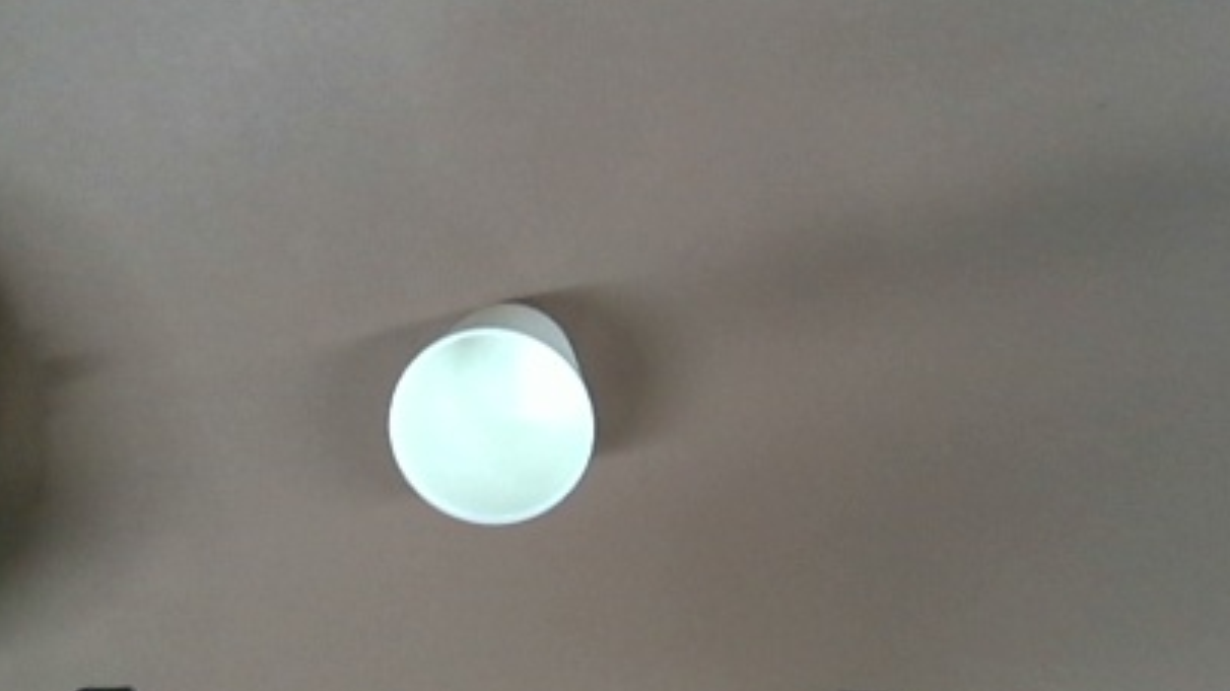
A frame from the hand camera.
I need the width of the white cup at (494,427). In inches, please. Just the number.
3.0

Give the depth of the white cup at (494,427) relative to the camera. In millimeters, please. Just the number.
451

